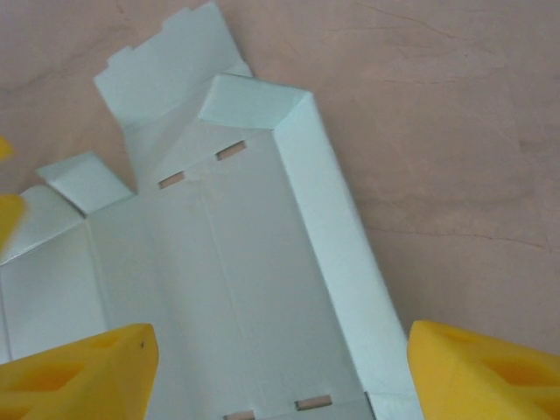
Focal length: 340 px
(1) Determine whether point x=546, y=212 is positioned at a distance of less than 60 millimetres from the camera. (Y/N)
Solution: N
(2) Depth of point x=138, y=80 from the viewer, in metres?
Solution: around 0.24 metres
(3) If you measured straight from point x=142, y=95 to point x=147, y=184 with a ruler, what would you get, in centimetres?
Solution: around 6 centimetres
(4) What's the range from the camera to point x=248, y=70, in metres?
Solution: around 0.21 metres
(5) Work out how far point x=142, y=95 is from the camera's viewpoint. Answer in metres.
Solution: around 0.23 metres
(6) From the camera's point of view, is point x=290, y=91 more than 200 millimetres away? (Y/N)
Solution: N
